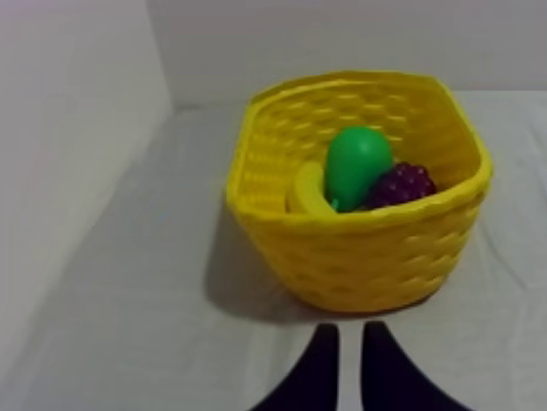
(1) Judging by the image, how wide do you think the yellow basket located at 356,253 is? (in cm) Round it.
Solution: 17 centimeters.
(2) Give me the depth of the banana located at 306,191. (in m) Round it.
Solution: 0.40 meters.
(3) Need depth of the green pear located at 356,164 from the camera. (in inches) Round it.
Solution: 16 inches.
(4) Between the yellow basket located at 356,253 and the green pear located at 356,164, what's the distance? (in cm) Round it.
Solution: 15 centimeters.
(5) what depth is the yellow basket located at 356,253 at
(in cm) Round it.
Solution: 27 centimeters.
